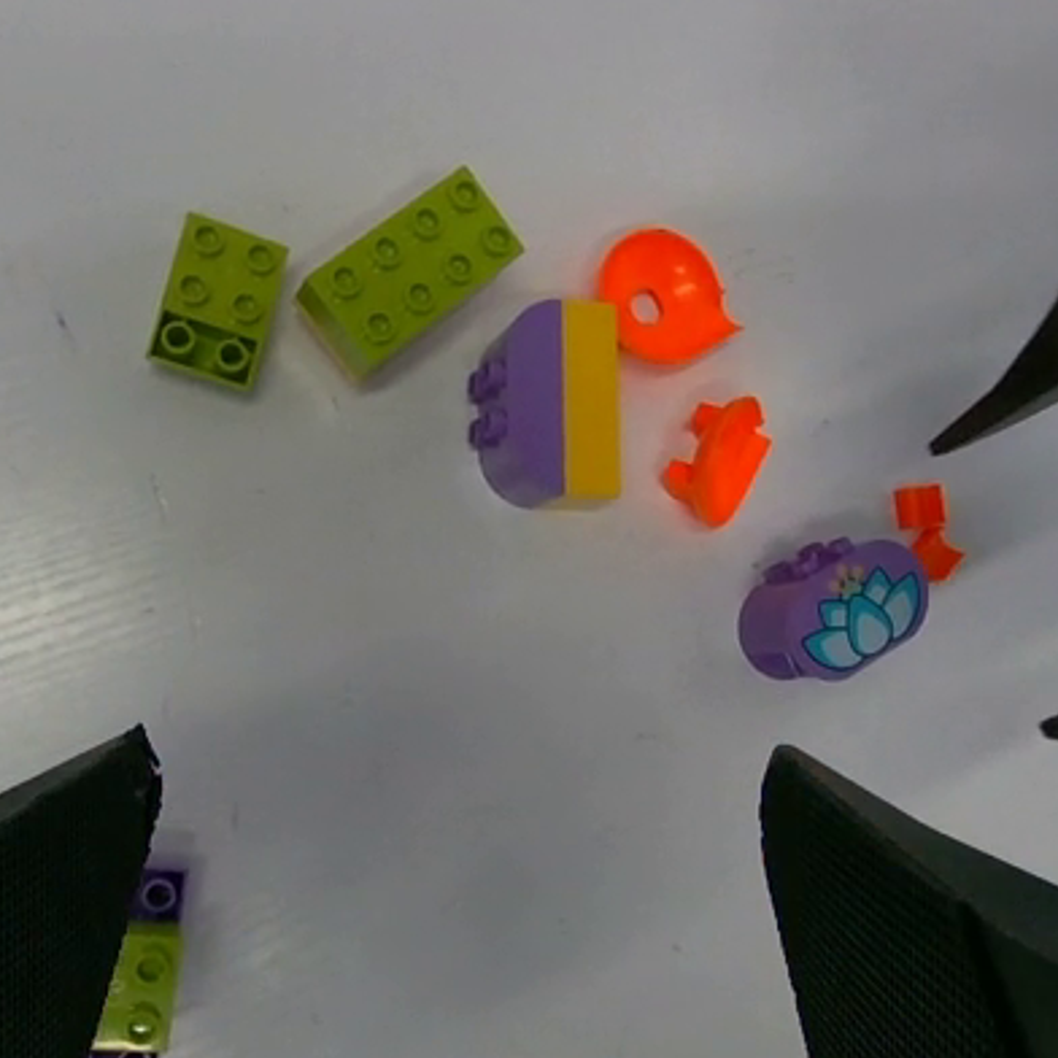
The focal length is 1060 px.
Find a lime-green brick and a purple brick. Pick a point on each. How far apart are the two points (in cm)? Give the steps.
Lime-green brick: at (446, 244), depth ~ 31.9 cm
Purple brick: at (516, 379), depth ~ 33.3 cm
Difference across the image ~ 4.3 cm
Depth difference = 33.3 - 31.9 = 1.4 cm
Total distance = sqrt(difference across the image**2 + depth difference**2) = sqrt(4.3**2 + 1.4**2) = 4.5 cm
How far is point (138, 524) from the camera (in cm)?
32.6
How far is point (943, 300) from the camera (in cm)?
42.3
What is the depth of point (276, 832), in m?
0.34
